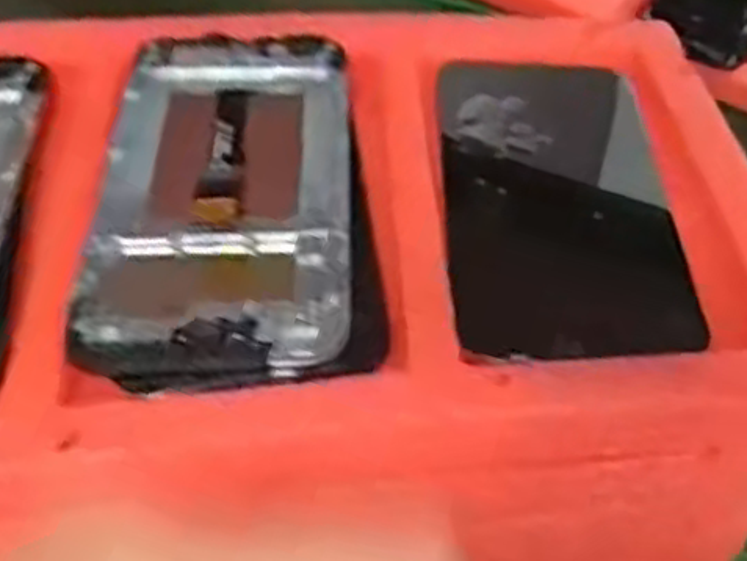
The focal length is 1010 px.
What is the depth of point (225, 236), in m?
0.314
